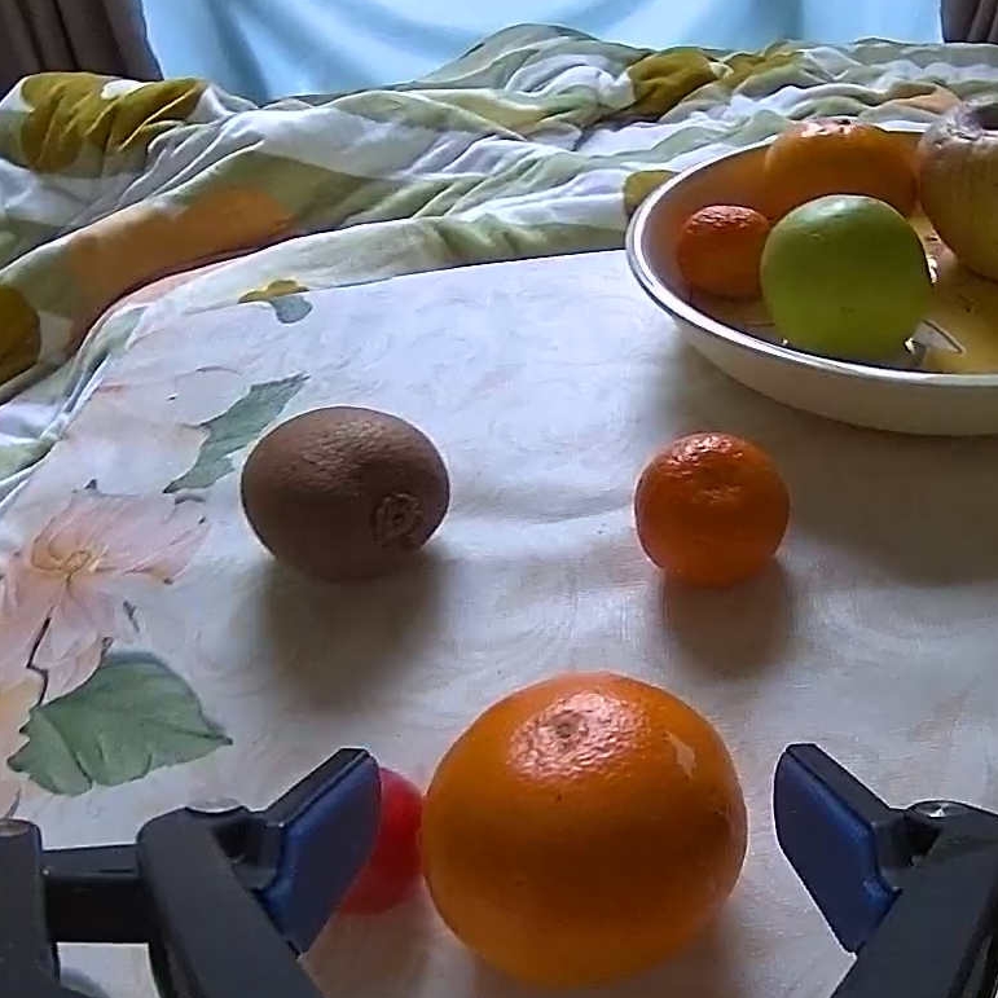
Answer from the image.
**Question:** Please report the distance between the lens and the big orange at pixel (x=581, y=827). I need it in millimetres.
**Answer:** It's about 136 mm away.

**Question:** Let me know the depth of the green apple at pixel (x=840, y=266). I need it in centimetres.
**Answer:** About 26.7 cm.

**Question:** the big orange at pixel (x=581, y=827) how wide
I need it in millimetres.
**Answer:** Maybe 52 mm.

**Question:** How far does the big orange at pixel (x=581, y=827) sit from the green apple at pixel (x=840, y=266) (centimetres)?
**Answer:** It comes to 19.5 cm.

